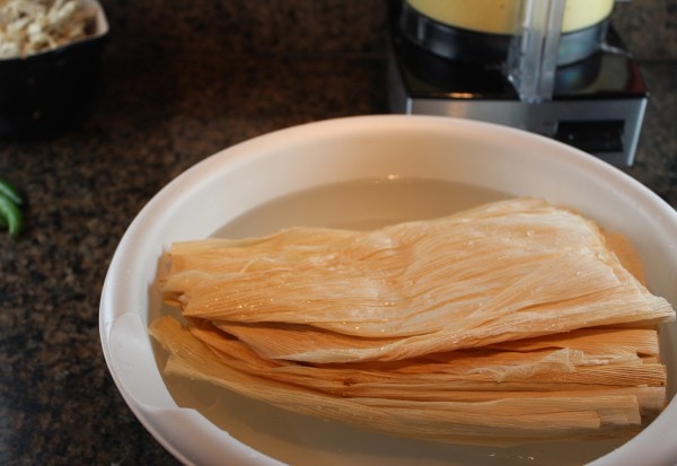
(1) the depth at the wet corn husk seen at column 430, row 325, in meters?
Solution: 0.510 m
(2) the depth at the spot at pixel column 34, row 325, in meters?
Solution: 0.611 m
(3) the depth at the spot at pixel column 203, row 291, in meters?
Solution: 0.537 m
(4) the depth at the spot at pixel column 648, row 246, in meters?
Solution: 0.559 m
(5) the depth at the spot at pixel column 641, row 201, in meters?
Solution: 0.566 m
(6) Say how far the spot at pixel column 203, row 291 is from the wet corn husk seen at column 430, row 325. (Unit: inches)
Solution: 4.0 in
